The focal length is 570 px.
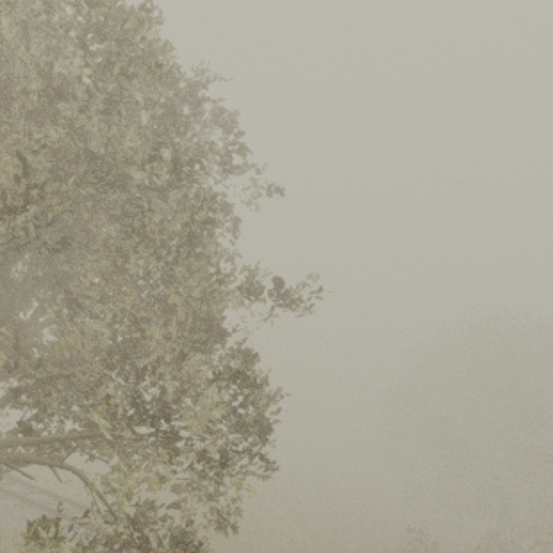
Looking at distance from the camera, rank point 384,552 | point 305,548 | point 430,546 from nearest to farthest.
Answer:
point 305,548 → point 430,546 → point 384,552

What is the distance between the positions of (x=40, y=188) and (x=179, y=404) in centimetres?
365

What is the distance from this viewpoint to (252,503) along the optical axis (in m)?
33.3

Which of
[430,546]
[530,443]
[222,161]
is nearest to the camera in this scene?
[222,161]

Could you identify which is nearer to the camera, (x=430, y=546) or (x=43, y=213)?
(x=43, y=213)

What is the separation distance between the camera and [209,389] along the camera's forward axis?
831 cm

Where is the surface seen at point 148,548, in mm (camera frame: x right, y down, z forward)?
(-2109, 4569, 9730)

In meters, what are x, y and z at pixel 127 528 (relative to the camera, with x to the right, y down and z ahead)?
(-2.36, 4.06, 9.33)

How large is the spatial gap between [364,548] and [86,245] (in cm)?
2699

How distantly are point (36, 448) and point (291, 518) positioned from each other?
968 inches

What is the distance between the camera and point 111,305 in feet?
28.3

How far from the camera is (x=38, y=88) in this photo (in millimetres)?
6791

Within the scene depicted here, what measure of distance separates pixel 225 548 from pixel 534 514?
94.7ft

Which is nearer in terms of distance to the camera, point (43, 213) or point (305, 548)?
point (43, 213)
